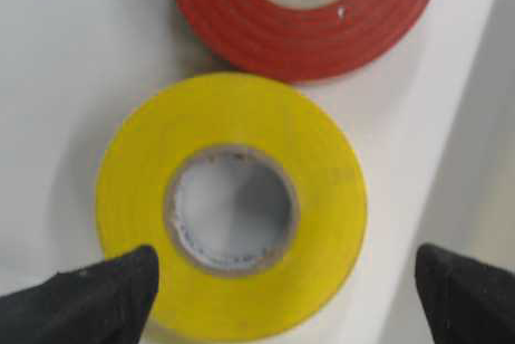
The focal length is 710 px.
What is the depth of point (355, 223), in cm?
19.5
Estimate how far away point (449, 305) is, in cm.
13.4
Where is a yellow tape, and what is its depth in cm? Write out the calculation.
Pixel: (205, 111)
Edge pixels: (150, 98), (314, 312)
Apparent span = sqrt((314 - 150)^2 + (312 - 98)^2) = 270 px
Real span: about 7.3 cm
Depth = focal length * real span / apparent span = 710 * 7.3 / 270 = 19.2 cm
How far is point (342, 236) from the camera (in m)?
0.195
